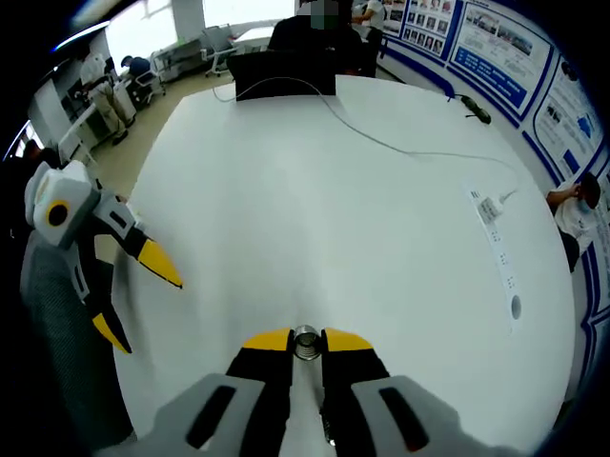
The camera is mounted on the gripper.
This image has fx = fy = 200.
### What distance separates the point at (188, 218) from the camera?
22.0 cm

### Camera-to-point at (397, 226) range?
22.5 cm

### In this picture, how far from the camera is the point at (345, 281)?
19.4 cm

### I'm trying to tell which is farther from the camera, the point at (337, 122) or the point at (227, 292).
the point at (337, 122)

